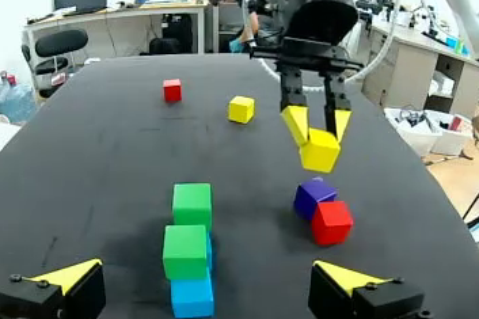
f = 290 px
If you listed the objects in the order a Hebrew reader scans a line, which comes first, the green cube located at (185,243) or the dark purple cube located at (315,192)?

the dark purple cube

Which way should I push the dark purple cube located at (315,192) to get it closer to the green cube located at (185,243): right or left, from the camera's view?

left

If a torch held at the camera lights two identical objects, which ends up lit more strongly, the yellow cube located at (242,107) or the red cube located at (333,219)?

the red cube

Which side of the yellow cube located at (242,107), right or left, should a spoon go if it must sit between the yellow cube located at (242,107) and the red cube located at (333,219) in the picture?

right

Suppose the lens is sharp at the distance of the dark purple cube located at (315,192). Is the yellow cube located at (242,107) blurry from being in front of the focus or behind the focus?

behind the focus

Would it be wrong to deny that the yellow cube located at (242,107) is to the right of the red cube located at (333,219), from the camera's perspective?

no

